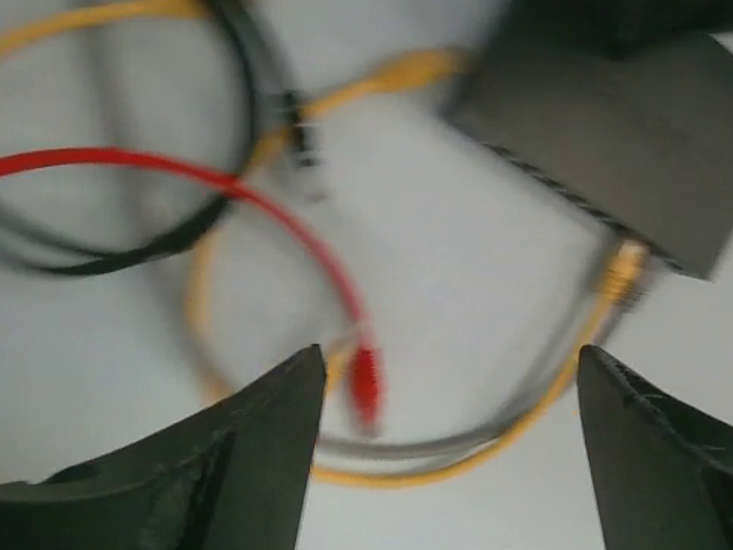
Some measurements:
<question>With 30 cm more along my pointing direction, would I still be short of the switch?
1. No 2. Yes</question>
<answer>1. No</answer>
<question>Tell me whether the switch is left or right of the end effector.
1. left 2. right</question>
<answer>2. right</answer>
